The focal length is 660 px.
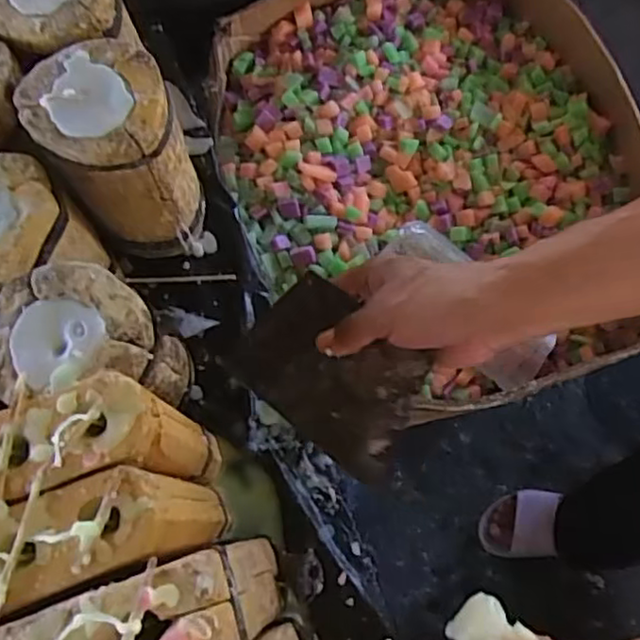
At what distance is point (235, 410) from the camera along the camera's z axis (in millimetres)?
523

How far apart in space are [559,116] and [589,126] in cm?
3.1

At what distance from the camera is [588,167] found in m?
0.64

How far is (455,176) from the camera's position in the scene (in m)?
0.65

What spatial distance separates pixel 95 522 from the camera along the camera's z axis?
300mm

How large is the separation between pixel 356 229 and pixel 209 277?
16.2cm

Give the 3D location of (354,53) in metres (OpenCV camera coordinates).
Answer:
(0.035, -0.270, 0.662)

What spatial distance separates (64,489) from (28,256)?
167mm

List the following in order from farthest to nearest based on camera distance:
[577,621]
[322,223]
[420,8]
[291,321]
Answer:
[577,621]
[420,8]
[322,223]
[291,321]

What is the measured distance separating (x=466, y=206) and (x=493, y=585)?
2.563 feet

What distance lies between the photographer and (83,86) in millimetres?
411

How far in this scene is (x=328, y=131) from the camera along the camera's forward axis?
25.46 inches

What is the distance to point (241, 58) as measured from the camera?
2.199ft

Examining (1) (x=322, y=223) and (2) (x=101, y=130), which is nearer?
(2) (x=101, y=130)

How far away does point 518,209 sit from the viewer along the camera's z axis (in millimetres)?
642

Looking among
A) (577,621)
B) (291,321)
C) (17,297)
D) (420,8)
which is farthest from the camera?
(577,621)

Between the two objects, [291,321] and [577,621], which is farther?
[577,621]

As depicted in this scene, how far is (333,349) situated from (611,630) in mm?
988

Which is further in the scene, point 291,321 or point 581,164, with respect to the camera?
point 581,164

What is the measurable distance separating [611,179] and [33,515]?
0.58 meters

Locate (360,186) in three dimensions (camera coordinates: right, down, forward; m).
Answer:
(0.039, -0.131, 0.642)

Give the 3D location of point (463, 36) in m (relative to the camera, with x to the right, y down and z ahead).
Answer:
(0.152, -0.301, 0.691)

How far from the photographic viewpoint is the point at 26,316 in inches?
15.20
